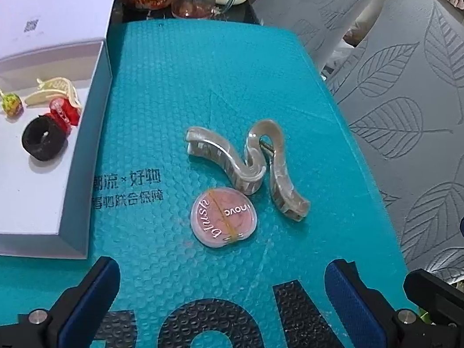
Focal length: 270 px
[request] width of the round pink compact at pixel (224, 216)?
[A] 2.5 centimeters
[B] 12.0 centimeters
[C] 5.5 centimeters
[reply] [C]
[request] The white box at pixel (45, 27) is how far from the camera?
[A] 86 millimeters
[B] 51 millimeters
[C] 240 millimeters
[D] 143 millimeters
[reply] [C]
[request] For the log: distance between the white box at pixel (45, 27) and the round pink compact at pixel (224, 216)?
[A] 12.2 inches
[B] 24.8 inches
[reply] [A]
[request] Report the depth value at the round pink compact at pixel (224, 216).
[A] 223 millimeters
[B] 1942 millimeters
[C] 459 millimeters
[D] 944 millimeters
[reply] [A]
